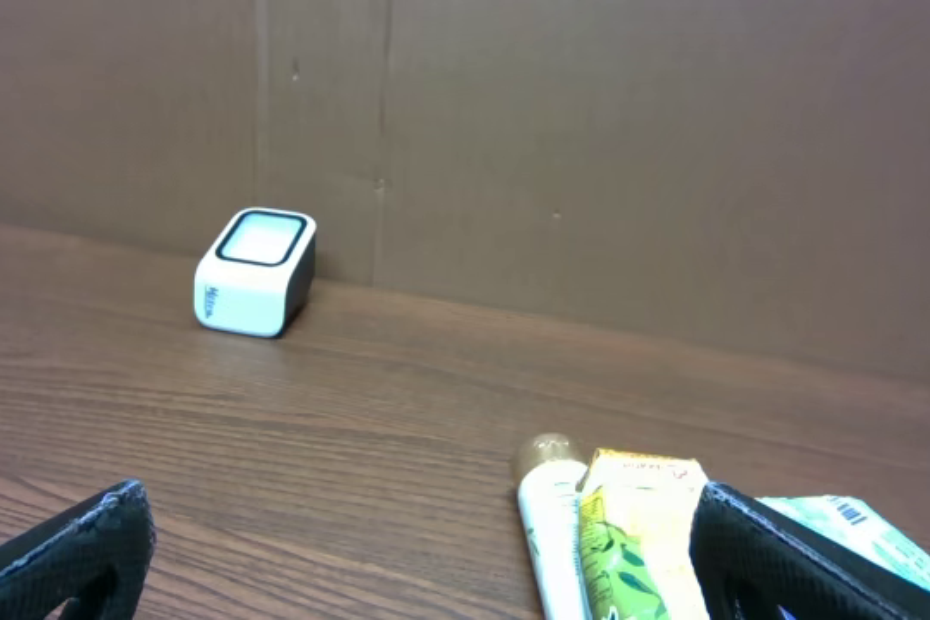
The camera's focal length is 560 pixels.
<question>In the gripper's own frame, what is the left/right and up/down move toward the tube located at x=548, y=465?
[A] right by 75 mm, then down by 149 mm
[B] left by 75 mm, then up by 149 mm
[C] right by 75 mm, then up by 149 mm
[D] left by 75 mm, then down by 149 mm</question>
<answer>[A]</answer>
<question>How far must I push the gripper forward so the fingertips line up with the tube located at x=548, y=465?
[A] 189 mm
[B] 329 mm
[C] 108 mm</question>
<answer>[A]</answer>
